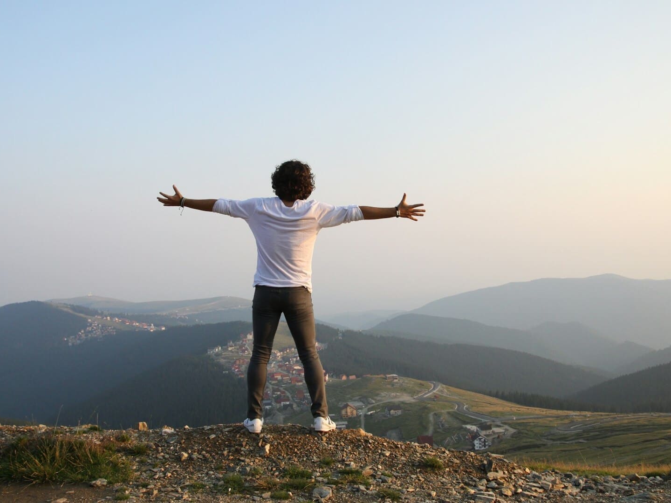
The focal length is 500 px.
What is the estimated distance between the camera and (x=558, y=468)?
10160mm

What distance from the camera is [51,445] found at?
7438 millimetres

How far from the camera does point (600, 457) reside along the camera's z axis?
56.4 meters

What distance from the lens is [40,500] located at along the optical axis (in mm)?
6223

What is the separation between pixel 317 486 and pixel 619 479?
5.88 metres

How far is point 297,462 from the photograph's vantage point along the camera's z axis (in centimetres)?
767

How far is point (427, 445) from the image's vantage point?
9.22 m

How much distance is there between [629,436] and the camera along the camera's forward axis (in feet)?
242

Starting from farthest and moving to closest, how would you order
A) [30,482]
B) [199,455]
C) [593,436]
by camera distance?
[593,436], [199,455], [30,482]

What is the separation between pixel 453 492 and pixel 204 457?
149 inches

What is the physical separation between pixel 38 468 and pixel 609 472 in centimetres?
1022

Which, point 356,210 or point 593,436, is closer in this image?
point 356,210

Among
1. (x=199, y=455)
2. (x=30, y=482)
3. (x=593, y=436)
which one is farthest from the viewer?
(x=593, y=436)

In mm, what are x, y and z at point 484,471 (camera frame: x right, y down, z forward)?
(2435, 3593, 8231)

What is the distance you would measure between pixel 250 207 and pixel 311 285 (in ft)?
4.90

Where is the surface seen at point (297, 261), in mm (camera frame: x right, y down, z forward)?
(-561, 150, 7410)

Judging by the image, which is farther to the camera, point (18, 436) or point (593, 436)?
point (593, 436)

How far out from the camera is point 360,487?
687cm

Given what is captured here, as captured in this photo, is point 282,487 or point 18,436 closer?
point 282,487

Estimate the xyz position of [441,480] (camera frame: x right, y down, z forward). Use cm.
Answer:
(160, 347, 760)

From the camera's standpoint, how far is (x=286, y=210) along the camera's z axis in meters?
7.38

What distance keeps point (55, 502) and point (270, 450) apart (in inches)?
118

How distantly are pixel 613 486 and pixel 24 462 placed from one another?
9091 mm
